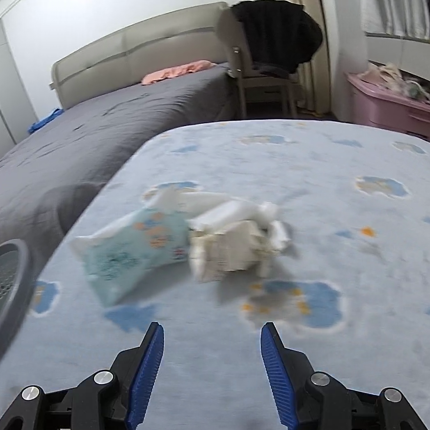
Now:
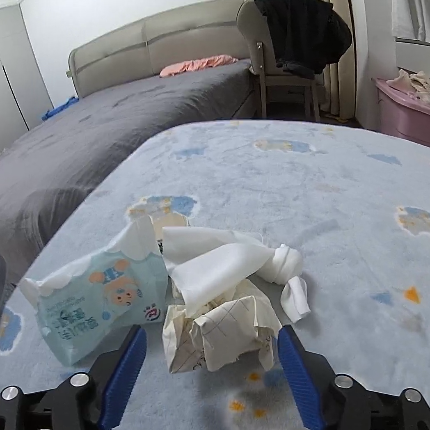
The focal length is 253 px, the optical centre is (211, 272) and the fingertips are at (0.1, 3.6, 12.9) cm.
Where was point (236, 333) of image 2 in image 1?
[243, 242]
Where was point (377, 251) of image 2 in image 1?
[339, 206]
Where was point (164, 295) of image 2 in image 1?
[185, 240]
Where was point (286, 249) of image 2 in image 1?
[269, 203]
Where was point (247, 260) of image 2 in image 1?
[243, 208]
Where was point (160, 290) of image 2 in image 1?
[183, 236]
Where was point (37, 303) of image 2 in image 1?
[85, 255]
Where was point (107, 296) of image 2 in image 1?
[147, 240]
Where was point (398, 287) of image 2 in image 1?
[356, 227]
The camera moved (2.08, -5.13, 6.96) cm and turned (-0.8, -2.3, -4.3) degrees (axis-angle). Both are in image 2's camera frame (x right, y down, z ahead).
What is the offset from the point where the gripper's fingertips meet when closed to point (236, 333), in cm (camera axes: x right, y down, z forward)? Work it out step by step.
Same point in image 1: (243, 242)
Lens distortion: small
Corrected for the turn = (243, 242) rotated by (0.8, 2.3, 4.3) degrees = (256, 241)
Disparity in y = 241 - 333 = -92 px
Pixels from centre = 241 - 272 = -31 px
Depth = (focal length × move down - pixels from centre × move ahead) / disparity = (253 × (-5.13) - (-31) × 6.96) / (-92) = (-1297.89 - (-215.76)) / (-92) = -1082.13 / (-92) = 11.8 cm
Right of the camera = (x - centre x) × depth / focal length = (236 - 211) × 11.8 / 253 = 1.2 cm
Down from the camera = (y - centre y) × depth / focal length = (333 - 272) × 11.8 / 253 = 2.8 cm
From the fingertips = (right, down, depth) - fingertips = (1.2, 2.8, 11.8) - (0.1, 3.6, 12.9) = (1.1, -0.8, -1.1) cm
Between the fingers? maybe
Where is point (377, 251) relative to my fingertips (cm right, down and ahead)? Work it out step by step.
Same point in image 1: (339, 206)
Lens distortion: too large to triangulate
Depth by eye ≈ 18.5 cm
Right of the camera ≈ 14.4 cm
Down from the camera ≈ -1.9 cm
From the fingertips = (right, down, depth) - fingertips = (14.4, -1.9, 18.5) - (0.1, 3.6, 12.9) = (14.3, -5.5, 5.6) cm
Between the fingers? no
